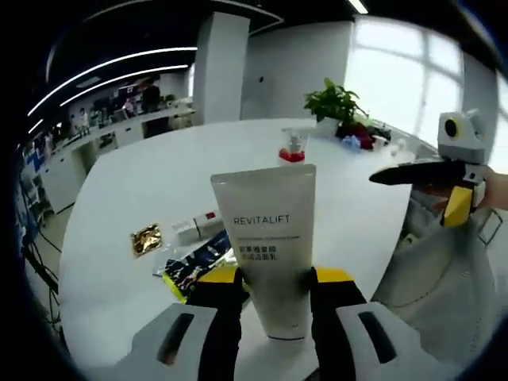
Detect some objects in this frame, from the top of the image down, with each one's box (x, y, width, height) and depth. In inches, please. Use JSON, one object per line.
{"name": "green potted plant", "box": [304, 78, 64, 57], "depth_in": 31.4}
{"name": "green potted plant", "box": [164, 94, 12, 13], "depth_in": 150.7}
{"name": "clear red container", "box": [279, 129, 29, 35], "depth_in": 10.4}
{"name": "gold foil packet", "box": [131, 224, 32, 34], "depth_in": 9.6}
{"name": "black snack bag", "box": [163, 230, 68, 72], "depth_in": 7.9}

